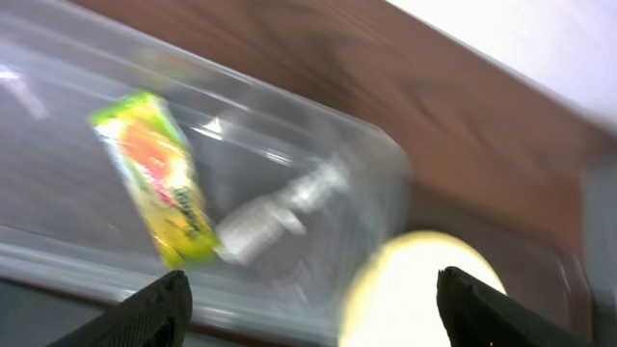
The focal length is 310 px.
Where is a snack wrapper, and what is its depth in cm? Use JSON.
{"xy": [140, 134], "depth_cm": 23.2}
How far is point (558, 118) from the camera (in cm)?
42.3
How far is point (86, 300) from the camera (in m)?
0.219
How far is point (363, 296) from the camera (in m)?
0.270
